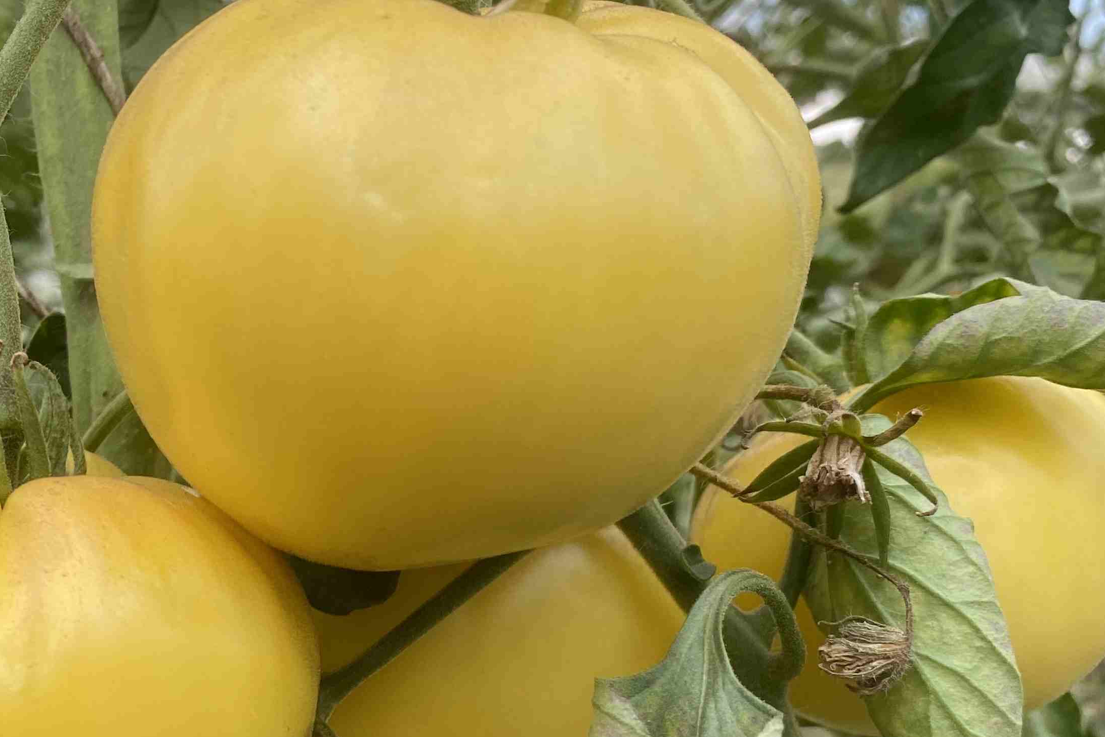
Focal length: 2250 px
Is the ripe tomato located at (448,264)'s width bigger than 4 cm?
yes

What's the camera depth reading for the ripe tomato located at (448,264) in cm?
28.3 cm

